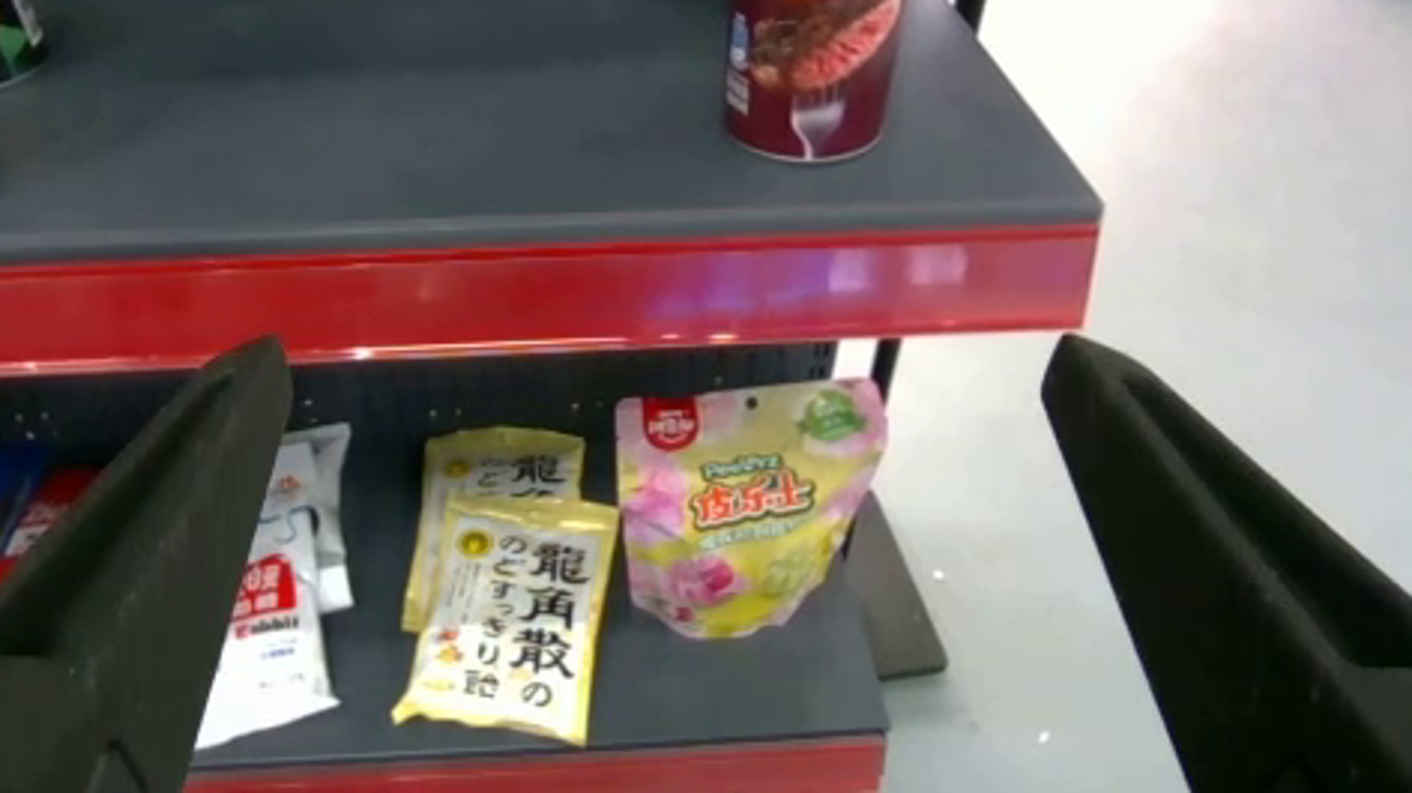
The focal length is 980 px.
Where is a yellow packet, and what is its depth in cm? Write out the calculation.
Location: (507, 644)
Edges: (434, 604), (596, 629)
Size in pixels = √((596 − 434)² + (629 − 604)²) = 164 px
True size ≈ 12.3 cm
Depth = focal length × true size ÷ size in pixels = 980 × 12.3 ÷ 164 = 73.5 cm
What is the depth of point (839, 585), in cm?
79.6
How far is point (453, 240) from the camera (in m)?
0.350
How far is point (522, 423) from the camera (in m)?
0.858
